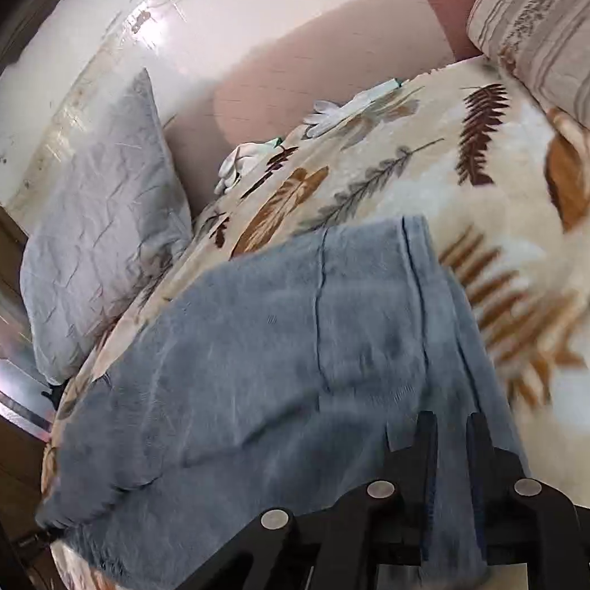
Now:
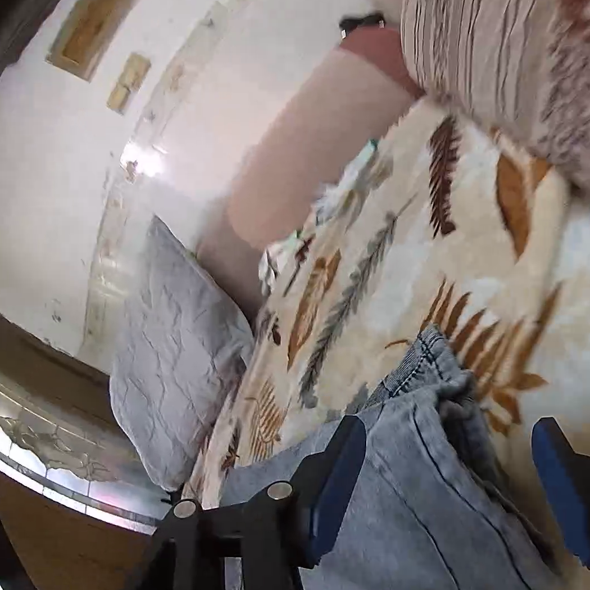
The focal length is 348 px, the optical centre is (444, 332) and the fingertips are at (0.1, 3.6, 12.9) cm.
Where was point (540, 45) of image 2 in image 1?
out of view
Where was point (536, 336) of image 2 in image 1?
[584, 315]
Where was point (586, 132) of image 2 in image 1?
out of view
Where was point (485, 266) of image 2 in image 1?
[525, 229]
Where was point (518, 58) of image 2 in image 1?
out of view
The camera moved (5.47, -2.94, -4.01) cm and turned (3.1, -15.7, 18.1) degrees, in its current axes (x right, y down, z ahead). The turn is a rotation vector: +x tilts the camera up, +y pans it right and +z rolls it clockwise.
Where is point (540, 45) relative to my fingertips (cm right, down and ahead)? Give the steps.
Match in image 1: out of view, so can't triangulate
Depth by eye ≈ 15.4 cm
Right of the camera ≈ 6.0 cm
Down from the camera ≈ -17.9 cm
Offset = (right, down, depth) - fingertips = (6.0, -17.9, 15.4) - (0.1, 3.6, 12.9) = (5.9, -21.5, 2.5) cm
Between the fingers? no
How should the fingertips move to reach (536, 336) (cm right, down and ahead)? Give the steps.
Match in image 1: (584, 315)
Lens distortion: small
Corrected for the turn = (584, 315) rotated by (-3.1, 15.7, -18.1) degrees = (697, 266)
Parallax in x = 697 - 536 = 161 px
Pixels from centre = 697 - 444 = 253 px
Depth = (focal length × move right - pixels from centre × move ahead) / parallax = (348 × 5.47 - 253 × (-4.01)) / 161 = (1903.56 - (-1014.53)) / 161 = 2918.09 / 161 = 18.1 cm
Right of the camera = (x - centre x) × depth / focal length = (536 - 444) × 18.1 / 348 = 4.8 cm
Down from the camera = (y - centre y) × depth / focal length = (336 - 332) × 18.1 / 348 = 0.2 cm
Offset = (right, down, depth) - fingertips = (4.8, 0.2, 18.1) - (0.1, 3.6, 12.9) = (4.7, -3.4, 5.2) cm
Between the fingers? no
